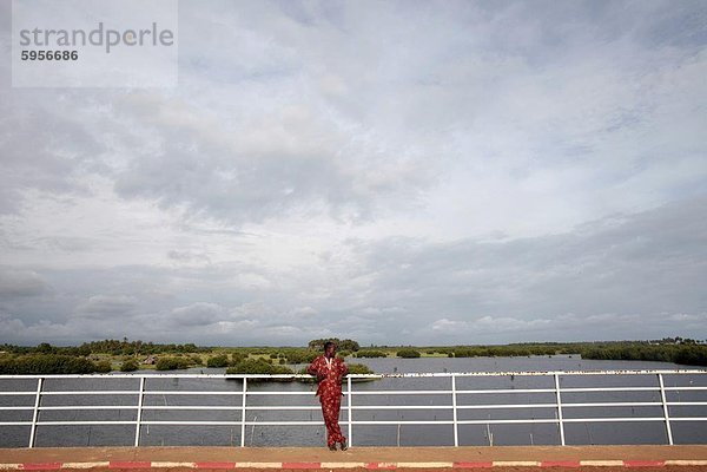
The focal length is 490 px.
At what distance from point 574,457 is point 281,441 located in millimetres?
23061

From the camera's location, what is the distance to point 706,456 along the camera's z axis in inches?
317

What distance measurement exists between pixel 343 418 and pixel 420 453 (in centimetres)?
2818

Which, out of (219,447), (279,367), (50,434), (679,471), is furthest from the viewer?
(279,367)

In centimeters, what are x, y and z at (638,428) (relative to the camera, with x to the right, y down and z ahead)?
(2183, 1478, 3750)

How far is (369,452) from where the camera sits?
27.9 ft

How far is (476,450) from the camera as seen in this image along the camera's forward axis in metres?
8.58

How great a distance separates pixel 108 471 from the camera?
7383 millimetres

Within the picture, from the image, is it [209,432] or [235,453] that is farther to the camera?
[209,432]

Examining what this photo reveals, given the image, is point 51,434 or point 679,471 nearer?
point 679,471

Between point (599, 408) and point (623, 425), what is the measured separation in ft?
32.8

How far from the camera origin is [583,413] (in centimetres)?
4253

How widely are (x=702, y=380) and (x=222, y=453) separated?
84.4 metres

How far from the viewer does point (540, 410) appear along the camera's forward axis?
4616cm

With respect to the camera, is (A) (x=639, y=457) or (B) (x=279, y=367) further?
(B) (x=279, y=367)

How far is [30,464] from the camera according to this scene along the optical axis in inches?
300

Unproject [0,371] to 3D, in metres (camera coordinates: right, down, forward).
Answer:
(-40.27, 15.40, 55.78)

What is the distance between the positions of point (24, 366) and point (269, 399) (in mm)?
30123

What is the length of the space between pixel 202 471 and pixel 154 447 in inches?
92.7

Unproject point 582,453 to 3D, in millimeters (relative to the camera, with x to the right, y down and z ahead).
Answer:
(3912, 3711, 8344)

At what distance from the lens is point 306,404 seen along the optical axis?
42.6 m

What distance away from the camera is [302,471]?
729 cm

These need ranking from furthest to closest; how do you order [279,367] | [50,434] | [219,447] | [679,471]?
[279,367] > [50,434] > [219,447] > [679,471]
